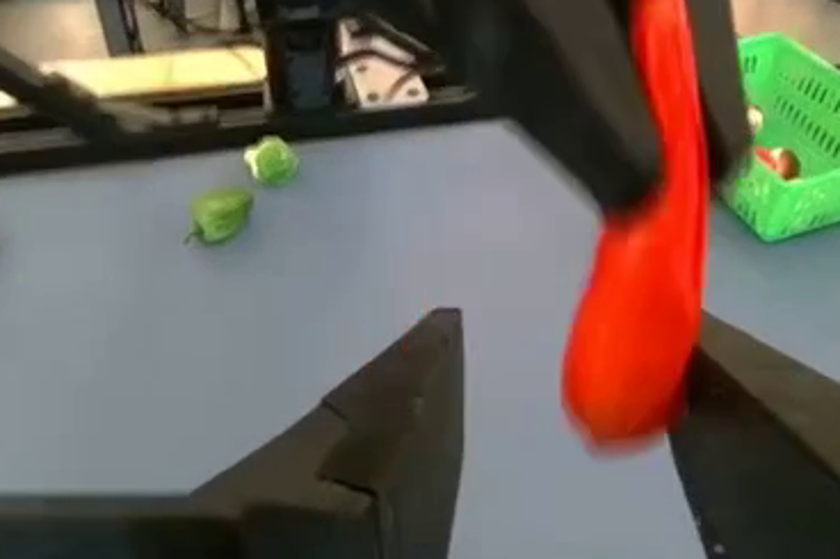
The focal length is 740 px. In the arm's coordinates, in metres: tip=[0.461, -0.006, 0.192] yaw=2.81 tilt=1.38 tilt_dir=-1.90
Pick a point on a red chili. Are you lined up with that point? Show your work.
Red chili: at (649, 224)
Spot straight below the gripper: (551, 346)
Gap right in the picture: about 0.008 m
Gap up in the picture: about -0.015 m, ignoring height (the point only appears above the landing spot because of the viewpoint)
Picture right, in the arm's axes = (cos(yaw), sin(yaw)) = (cos(2.81), sin(2.81)) = (-0.946, 0.326)
Picture up, in the arm's axes = (-sin(yaw), cos(yaw)) = (-0.326, -0.946)
Move = gap right * picture right + gap up * picture up = 0.008 * (-0.946, 0.326) + (-0.015) * (-0.326, -0.946) = (-0.003, 0.017) m
Target = tip + move = (0.461, -0.006) + (-0.003, 0.017) = (0.458, 0.011) m
Distance to move = sqrt((-0.003)^2 + 0.017^2) = 0.017 m
Lined up (within 0.02 m)? 0.017 < 0.02, so yes
